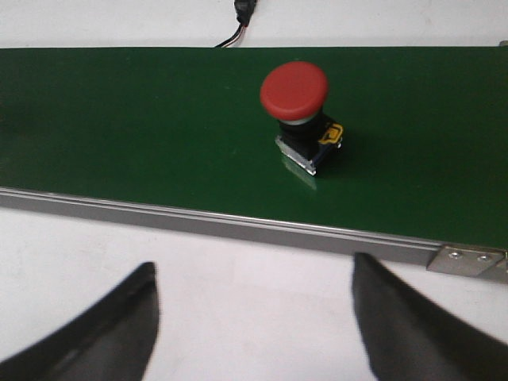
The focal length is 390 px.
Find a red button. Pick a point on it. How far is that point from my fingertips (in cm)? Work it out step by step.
Where the fingertips would meet: at (261, 288), depth ≈ 11.7 cm
Red button: at (295, 89), depth ≈ 20.3 cm
Forward = object depth - fingertip depth = 20.3 - 11.7 = 8.6 cm
Right of the fingertips ≈ 2.0 cm
Down from the fingertips ≈ -8.0 cm
Total distance = √(forward² + right² + down²) = √(8.6² + 2.0² + (-8.0)²) = 11.9 cm
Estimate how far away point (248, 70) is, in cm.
32.2
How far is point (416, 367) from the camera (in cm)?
7.7
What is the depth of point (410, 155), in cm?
26.3
